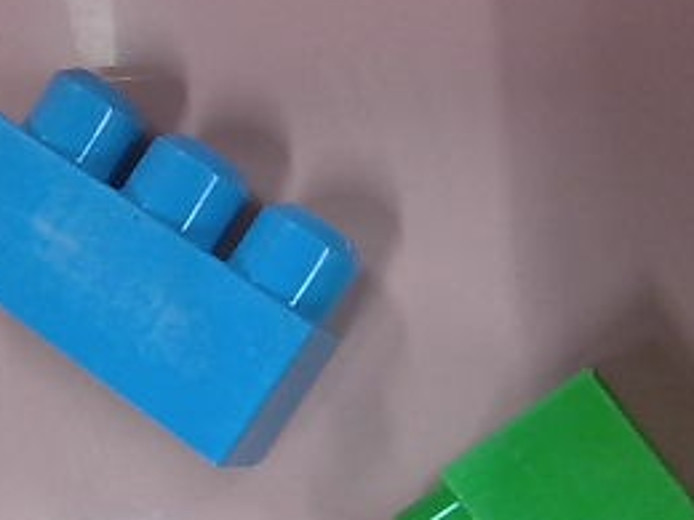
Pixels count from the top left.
please estimate depth for the spot at [628, 257]
29.3 centimetres

Say the depth of the spot at [495, 396].
29.4 centimetres

Could you estimate how far the spot at [521, 374] is from the camera?
29.4 centimetres

